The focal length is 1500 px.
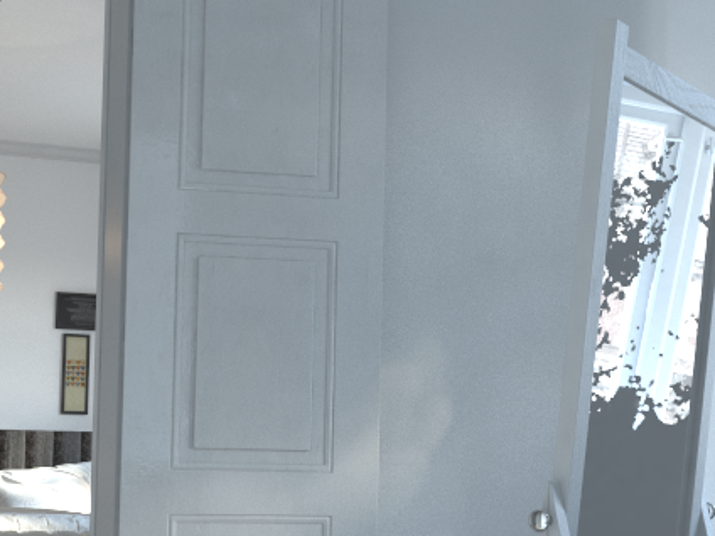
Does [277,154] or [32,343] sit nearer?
[277,154]

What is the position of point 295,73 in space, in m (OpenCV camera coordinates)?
(-0.16, -0.51, 3.97)

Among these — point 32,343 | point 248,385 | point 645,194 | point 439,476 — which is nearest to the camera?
point 645,194

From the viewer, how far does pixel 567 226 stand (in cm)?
438

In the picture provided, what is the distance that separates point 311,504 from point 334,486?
0.26 ft

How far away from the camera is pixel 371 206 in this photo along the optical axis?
13.0 feet

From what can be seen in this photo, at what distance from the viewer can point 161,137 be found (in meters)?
3.87

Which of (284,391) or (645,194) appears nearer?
(645,194)

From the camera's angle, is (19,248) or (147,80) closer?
(147,80)

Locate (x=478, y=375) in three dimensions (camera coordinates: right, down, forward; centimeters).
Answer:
(34, 30, 422)

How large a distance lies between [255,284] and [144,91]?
0.56 meters

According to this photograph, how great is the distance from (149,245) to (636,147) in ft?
6.61

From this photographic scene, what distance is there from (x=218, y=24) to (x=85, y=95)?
430 cm

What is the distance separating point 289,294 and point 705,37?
1.64 metres

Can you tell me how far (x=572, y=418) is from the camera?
1898 millimetres

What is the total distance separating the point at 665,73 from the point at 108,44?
242cm

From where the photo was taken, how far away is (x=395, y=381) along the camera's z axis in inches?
162

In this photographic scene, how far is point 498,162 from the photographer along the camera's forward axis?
170 inches

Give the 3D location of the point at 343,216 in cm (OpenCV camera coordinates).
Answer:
(-4, -13, 395)

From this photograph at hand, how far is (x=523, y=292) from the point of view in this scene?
4.30m

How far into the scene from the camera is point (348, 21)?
4018 millimetres

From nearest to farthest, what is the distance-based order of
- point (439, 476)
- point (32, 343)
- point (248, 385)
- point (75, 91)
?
point (248, 385) < point (439, 476) < point (75, 91) < point (32, 343)

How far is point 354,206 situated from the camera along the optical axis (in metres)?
3.96
